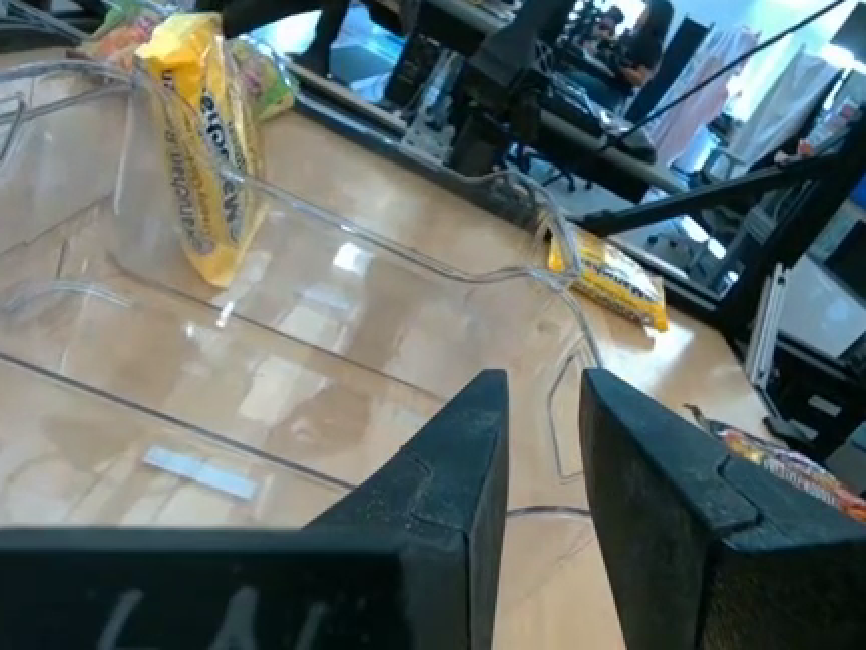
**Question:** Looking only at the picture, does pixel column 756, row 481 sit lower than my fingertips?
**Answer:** yes

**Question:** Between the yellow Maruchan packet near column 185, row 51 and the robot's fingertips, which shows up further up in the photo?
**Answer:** the yellow Maruchan packet near column 185, row 51

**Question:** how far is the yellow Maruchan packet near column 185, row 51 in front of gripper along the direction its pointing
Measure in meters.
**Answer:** approximately 0.237 meters

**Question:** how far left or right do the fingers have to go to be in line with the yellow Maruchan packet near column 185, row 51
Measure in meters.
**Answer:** left by 0.159 meters

